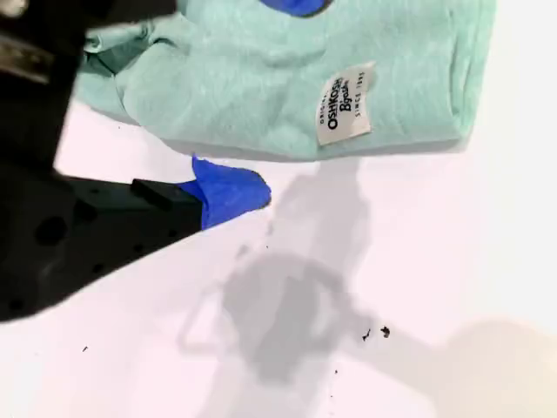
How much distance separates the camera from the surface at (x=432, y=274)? Approximately 12.9 centimetres.
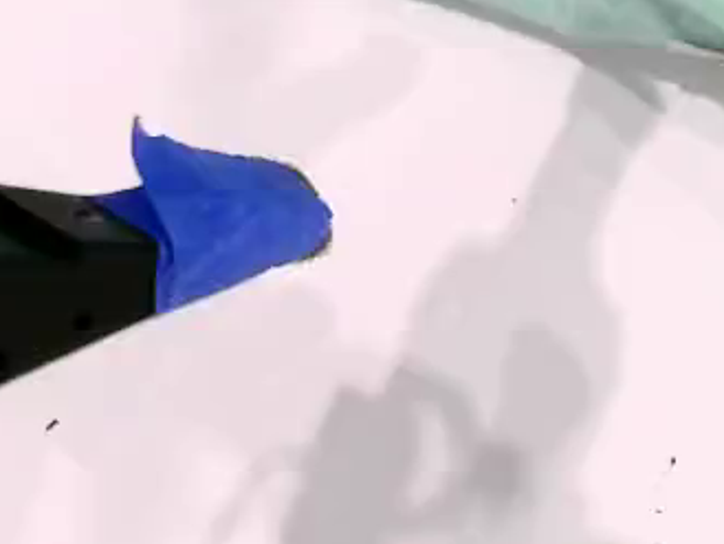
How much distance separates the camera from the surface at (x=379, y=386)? Approximately 18.5 centimetres.
